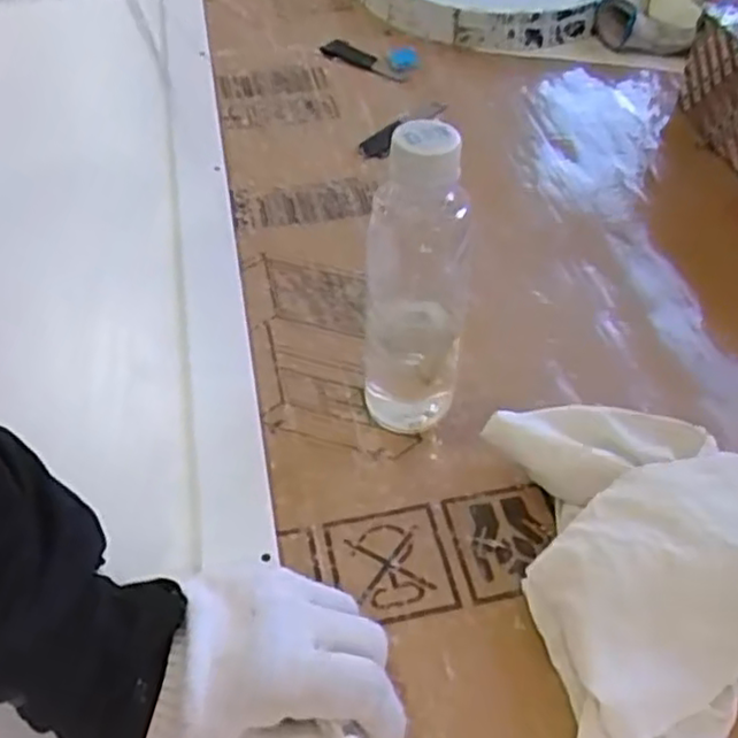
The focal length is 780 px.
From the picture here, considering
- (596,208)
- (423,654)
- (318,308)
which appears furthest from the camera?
(596,208)

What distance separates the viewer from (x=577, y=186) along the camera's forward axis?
0.619 meters

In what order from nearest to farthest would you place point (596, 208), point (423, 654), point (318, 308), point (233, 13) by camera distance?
1. point (423, 654)
2. point (318, 308)
3. point (596, 208)
4. point (233, 13)

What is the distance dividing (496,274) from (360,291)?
100mm

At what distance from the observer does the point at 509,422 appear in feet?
1.362

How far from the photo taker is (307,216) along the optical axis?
61.0 centimetres

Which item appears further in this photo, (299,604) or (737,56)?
(737,56)

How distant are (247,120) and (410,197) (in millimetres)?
367

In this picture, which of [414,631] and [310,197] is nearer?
[414,631]

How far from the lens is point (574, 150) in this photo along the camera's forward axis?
0.658 metres

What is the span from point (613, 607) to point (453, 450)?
5.56 inches

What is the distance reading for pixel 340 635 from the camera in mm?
336

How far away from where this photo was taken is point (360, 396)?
0.488 m

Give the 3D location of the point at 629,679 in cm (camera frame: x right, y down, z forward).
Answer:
(11.4, 13.6, 34.2)

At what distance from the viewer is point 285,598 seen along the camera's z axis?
34.8cm

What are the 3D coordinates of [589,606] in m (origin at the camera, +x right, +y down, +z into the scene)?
(0.100, 0.108, 0.356)

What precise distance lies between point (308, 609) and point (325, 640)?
0.018m

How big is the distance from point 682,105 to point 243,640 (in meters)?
0.573

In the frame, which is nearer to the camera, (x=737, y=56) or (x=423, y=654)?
(x=423, y=654)

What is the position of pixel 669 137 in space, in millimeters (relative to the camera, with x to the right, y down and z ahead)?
(252, -194, 656)

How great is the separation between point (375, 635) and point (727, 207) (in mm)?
442

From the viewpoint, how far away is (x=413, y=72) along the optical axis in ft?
2.305

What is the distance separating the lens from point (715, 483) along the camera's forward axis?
1.214 feet
